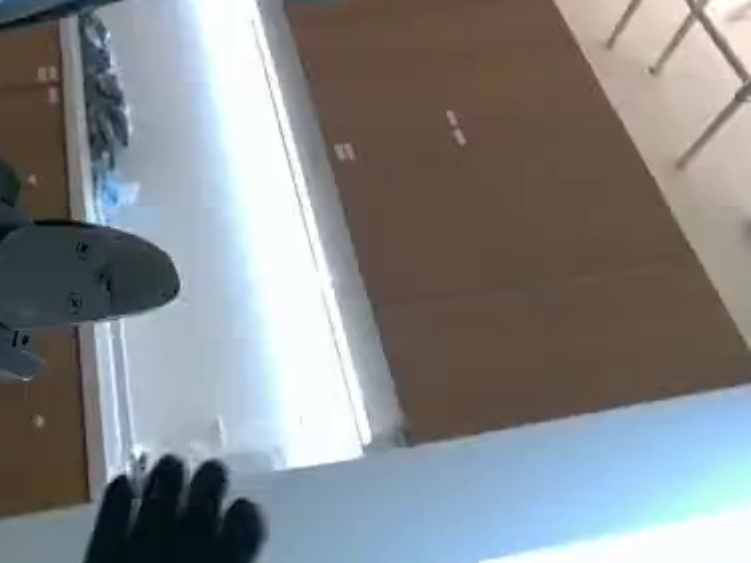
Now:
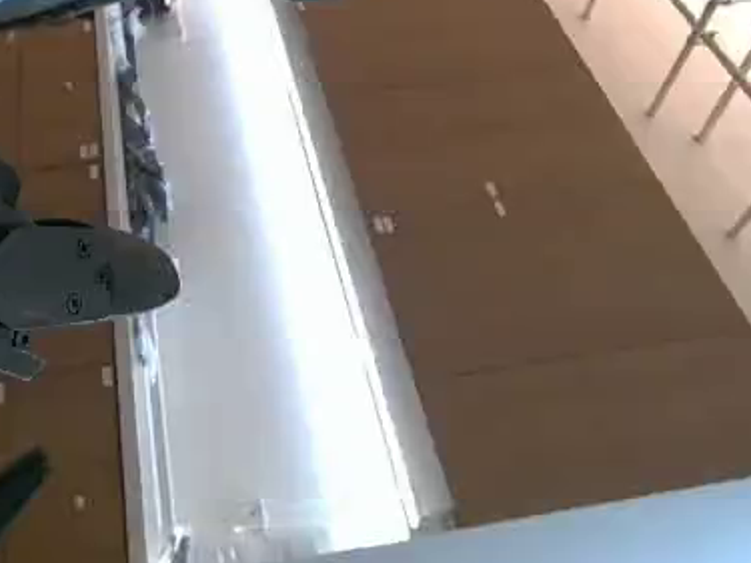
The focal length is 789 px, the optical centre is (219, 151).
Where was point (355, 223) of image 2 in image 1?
[317, 152]
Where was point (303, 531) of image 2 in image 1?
[259, 448]
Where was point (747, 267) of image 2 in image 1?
[694, 197]
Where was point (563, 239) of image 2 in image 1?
[520, 168]
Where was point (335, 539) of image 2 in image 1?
[290, 456]
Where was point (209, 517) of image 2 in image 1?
[167, 435]
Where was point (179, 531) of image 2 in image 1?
[138, 449]
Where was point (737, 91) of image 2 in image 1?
[695, 23]
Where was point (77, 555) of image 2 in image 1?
[37, 474]
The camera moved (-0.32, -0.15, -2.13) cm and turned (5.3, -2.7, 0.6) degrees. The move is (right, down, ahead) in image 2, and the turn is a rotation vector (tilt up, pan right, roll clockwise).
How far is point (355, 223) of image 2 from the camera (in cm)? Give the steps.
Same point in image 1: (317, 152)
Lens distortion: small
Corrected for the turn = (317, 152) rotated by (-5.3, 2.7, -0.6) degrees = (356, 224)
Parallax in x = 356 − 355 = 1 px, too small to triangulate
Estimated depth ≈ 210.2 cm
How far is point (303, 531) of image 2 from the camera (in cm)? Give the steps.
Same point in image 1: (259, 448)
Lens distortion: small
Corrected for the turn = (259, 448) rotated by (-5.3, 2.7, -0.6) degrees = (302, 535)
Parallax in y = 535 − 531 = 4 px, too small to triangulate
Estimated depth ≈ 186.8 cm
